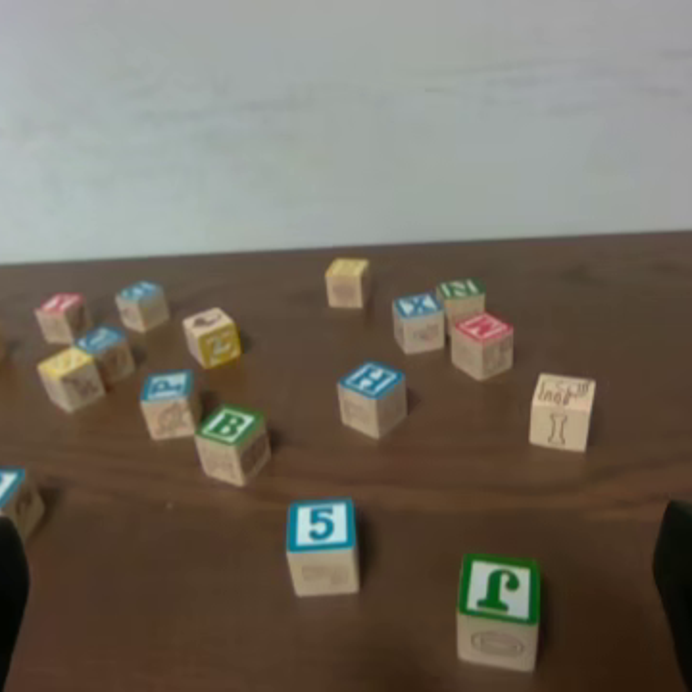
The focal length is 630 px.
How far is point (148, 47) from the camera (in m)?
0.549
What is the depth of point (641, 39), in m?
0.491
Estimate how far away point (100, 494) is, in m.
0.360
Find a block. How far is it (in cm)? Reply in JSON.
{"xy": [500, 579], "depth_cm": 24.4}
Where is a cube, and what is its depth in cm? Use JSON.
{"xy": [321, 537], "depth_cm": 27.4}
